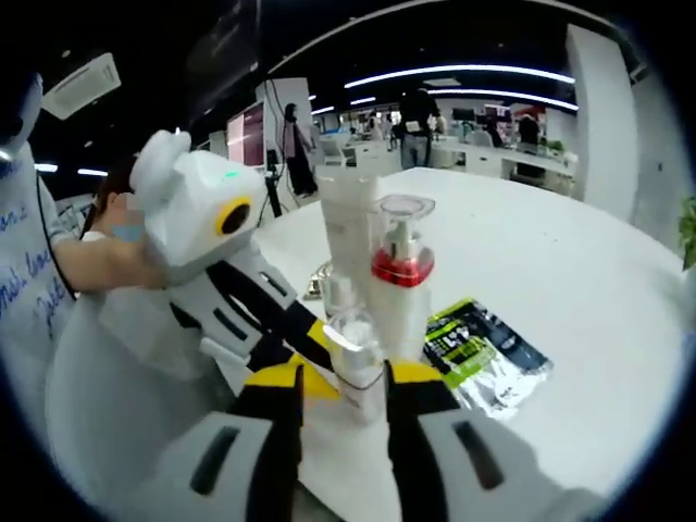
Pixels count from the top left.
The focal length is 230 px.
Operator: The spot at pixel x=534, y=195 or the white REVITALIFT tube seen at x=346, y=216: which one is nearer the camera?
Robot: the white REVITALIFT tube seen at x=346, y=216
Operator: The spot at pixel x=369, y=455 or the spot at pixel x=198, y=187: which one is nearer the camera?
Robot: the spot at pixel x=198, y=187
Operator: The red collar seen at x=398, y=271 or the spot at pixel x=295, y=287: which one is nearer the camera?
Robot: the red collar seen at x=398, y=271
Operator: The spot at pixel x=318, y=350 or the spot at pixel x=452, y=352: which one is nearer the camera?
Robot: the spot at pixel x=318, y=350
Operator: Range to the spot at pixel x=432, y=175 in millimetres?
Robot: 911 millimetres
